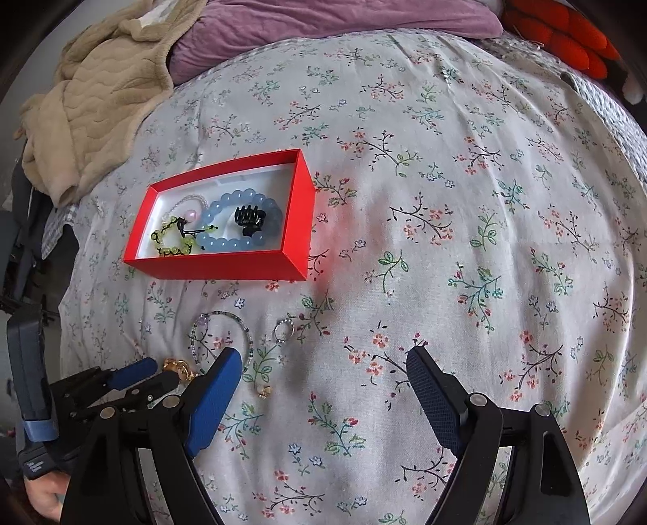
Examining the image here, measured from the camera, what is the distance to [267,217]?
0.596 ft

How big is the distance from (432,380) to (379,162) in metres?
0.20

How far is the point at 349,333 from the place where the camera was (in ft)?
0.57

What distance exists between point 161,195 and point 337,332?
0.775 feet

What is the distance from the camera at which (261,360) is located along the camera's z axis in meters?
0.19

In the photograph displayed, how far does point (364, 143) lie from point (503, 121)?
0.18 metres

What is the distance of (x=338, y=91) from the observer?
251mm

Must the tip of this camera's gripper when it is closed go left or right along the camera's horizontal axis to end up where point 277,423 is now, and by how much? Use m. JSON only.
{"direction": "left", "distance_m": 0.037}

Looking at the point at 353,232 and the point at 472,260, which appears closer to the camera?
the point at 472,260

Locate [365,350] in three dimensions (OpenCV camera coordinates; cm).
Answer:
(2.8, 4.6, 16.8)

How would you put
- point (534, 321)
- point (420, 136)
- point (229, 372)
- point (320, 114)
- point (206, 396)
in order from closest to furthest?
point (206, 396), point (229, 372), point (534, 321), point (420, 136), point (320, 114)

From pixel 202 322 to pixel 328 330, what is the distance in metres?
0.12

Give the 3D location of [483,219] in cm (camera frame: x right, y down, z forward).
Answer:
(13.5, -5.5, 17.6)

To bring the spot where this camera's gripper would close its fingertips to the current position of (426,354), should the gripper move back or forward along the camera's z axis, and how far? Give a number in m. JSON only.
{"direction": "back", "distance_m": 0.033}

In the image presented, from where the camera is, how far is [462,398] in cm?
6.9

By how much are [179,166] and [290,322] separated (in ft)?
0.96

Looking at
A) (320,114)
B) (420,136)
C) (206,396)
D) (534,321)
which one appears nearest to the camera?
(206,396)

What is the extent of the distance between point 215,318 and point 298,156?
15.3 cm

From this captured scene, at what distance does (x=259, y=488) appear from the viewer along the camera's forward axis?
0.15m

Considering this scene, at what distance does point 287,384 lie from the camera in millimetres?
176

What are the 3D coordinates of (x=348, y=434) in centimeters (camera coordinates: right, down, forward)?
(1.7, 10.5, 15.1)

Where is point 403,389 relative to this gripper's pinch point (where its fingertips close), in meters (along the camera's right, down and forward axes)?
(0.053, 0.036, 0.026)

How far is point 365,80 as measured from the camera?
9.53 inches

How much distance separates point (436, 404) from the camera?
7.7cm

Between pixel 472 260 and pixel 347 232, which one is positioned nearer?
pixel 472 260

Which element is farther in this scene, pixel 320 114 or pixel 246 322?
pixel 320 114

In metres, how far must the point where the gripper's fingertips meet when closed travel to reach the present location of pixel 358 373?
0.05
